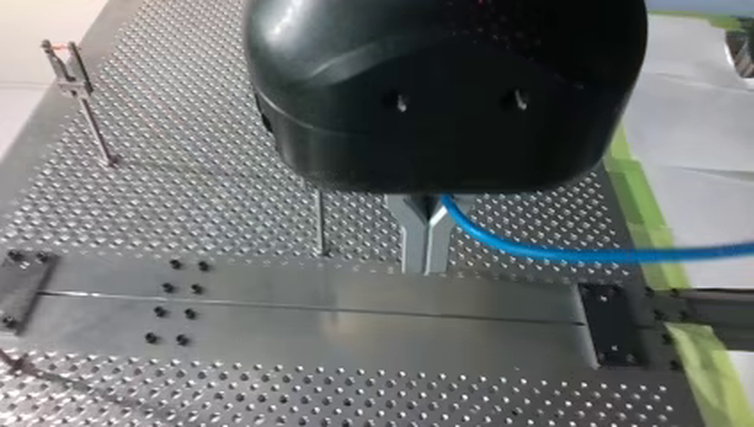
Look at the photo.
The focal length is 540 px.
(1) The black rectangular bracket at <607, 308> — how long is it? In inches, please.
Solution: 3.7
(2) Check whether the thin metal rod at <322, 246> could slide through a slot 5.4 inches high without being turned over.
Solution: yes
